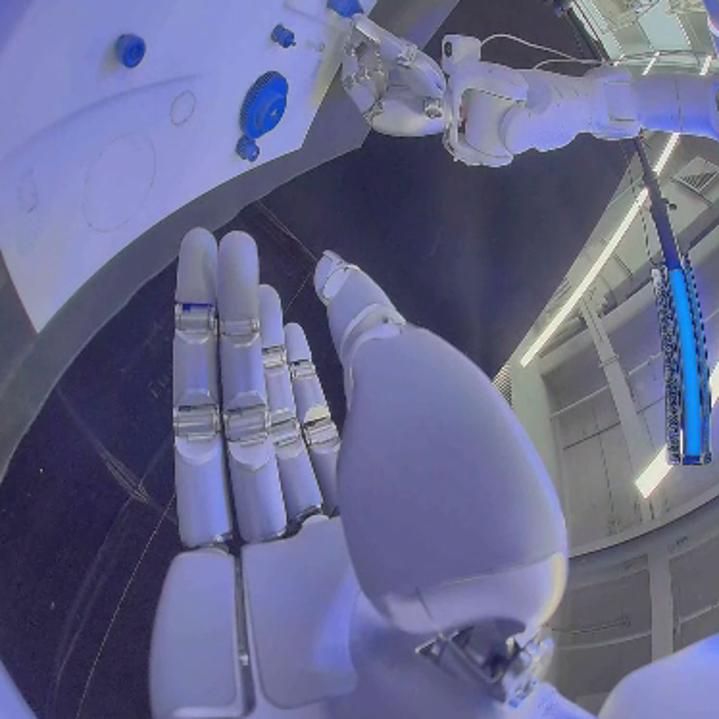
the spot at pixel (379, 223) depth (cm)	99.2
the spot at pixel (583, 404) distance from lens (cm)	208.9
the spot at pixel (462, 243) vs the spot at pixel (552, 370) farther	spot at pixel (552, 370)
